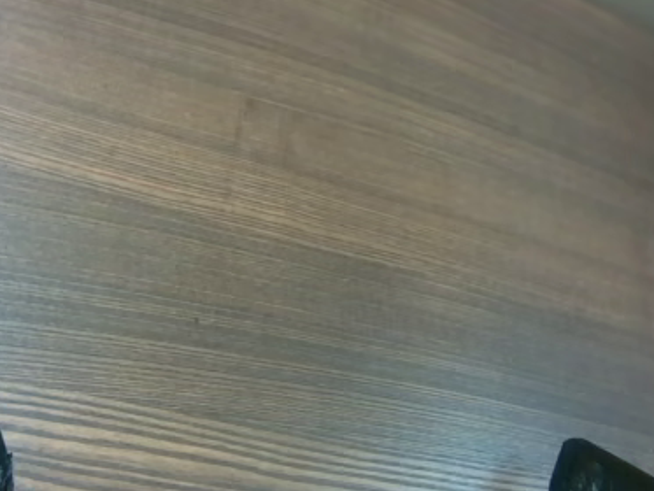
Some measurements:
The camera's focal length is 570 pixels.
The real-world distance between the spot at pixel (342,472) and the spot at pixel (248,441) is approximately 2.4 in.
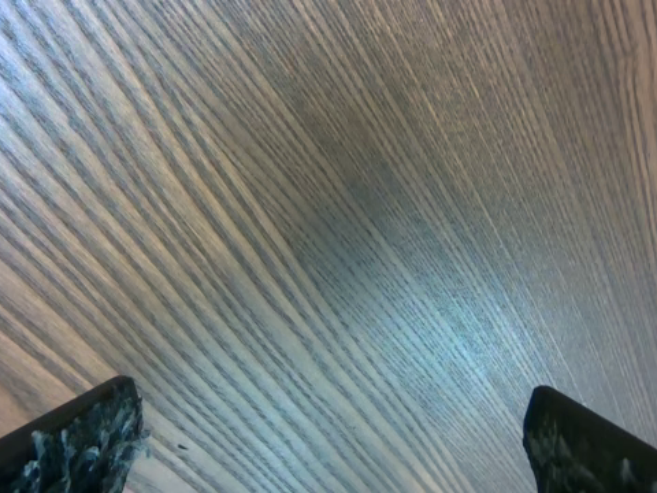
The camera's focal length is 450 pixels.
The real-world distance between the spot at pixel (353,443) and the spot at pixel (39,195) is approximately 6.4 in.
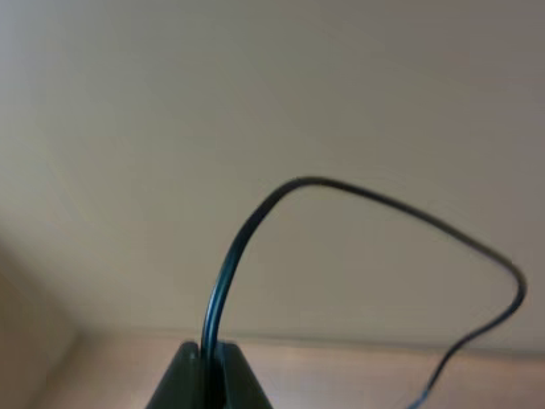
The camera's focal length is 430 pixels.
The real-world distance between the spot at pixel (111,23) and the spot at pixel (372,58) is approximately 11.0 in.
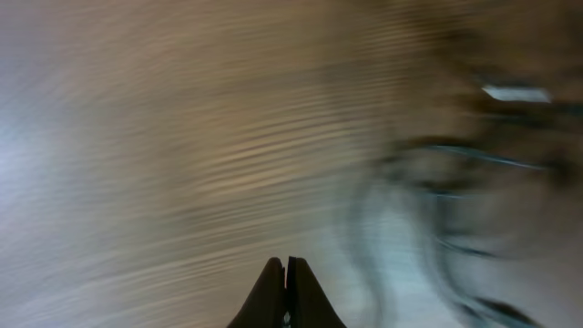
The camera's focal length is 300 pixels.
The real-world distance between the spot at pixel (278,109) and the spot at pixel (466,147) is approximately 4.4 in.
